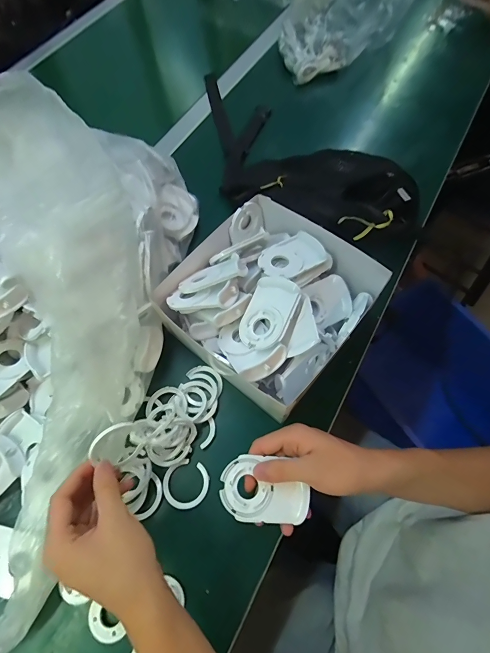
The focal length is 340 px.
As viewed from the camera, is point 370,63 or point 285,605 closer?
point 285,605

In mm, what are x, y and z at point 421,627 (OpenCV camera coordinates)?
(160, 274, 307)

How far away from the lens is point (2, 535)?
1.191ft

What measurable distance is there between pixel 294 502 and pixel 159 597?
135 mm

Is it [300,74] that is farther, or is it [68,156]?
[300,74]

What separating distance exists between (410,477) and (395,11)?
2.796ft

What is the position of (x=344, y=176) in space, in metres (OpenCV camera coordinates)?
(0.162, -0.244, 0.548)

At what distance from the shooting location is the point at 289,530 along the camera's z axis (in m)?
0.316

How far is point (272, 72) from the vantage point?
0.708m

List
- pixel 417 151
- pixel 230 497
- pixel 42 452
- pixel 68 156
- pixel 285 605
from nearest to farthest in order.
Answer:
pixel 230 497 < pixel 42 452 < pixel 68 156 < pixel 285 605 < pixel 417 151

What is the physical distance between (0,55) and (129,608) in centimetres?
195.6

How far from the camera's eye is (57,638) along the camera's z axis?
33.4 centimetres

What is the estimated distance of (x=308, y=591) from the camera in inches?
18.82

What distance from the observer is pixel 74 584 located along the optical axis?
254 mm

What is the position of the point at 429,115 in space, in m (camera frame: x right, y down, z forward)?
(0.337, -0.385, 0.615)

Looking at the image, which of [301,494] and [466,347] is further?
[466,347]

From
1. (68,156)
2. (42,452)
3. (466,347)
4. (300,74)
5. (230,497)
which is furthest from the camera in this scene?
(466,347)

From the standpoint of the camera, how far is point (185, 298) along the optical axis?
1.307 ft

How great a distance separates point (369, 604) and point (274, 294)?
15.09 inches

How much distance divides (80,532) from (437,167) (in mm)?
915

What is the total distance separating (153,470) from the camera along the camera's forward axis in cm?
38.7

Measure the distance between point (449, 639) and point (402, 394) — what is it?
0.687 metres

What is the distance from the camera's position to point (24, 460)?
38.9cm
